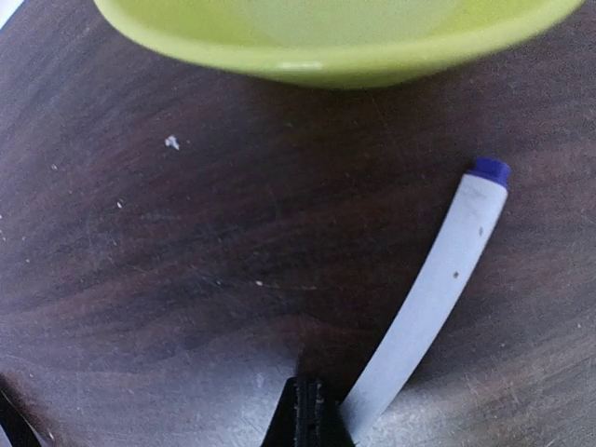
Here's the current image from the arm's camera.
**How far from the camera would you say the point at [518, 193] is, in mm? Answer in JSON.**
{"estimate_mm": 80}

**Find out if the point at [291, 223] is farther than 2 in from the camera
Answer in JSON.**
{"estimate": true}

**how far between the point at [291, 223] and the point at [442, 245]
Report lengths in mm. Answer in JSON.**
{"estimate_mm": 43}

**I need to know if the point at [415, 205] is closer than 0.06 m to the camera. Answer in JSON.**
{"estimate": false}

